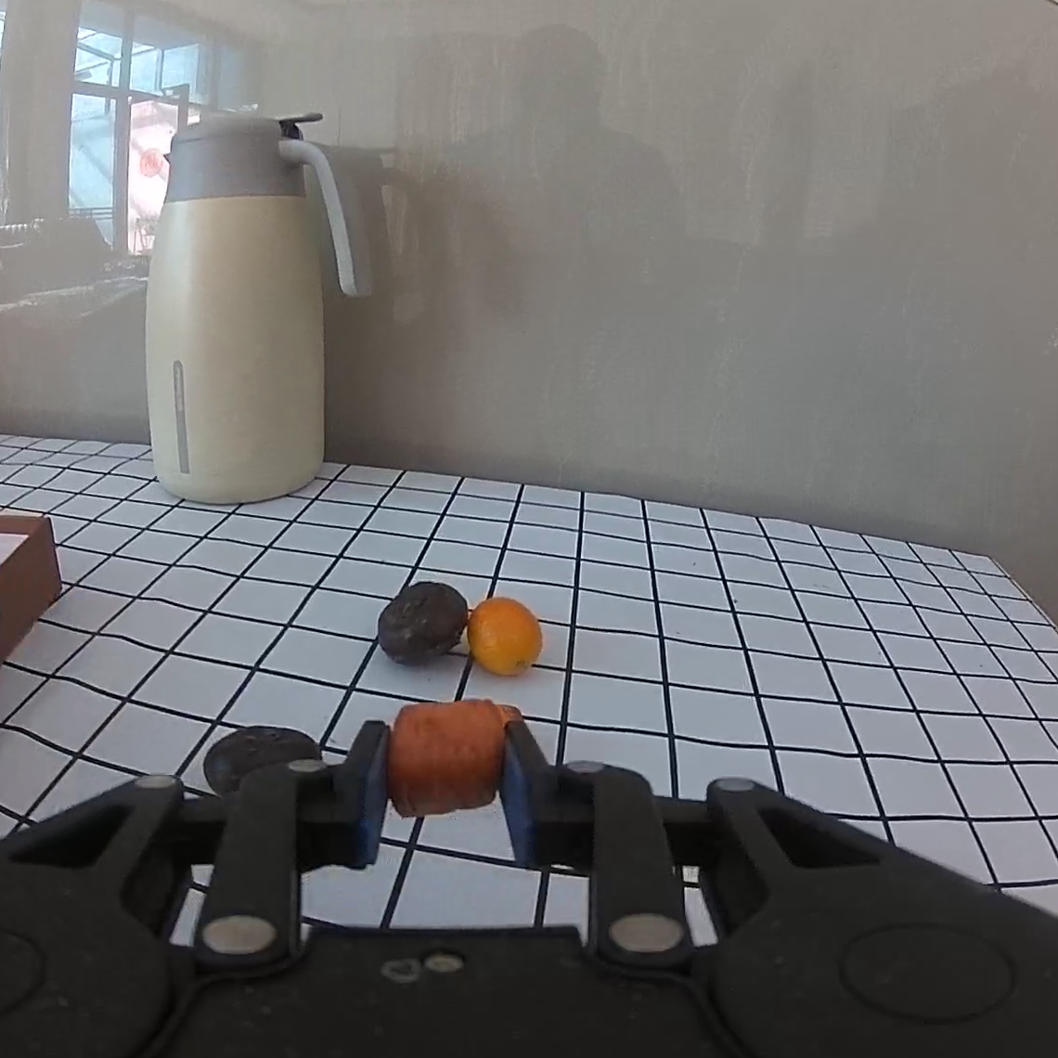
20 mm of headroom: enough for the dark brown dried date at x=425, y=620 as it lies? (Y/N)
N

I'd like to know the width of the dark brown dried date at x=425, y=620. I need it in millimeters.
43 mm

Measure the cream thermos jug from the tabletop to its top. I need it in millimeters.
263 mm

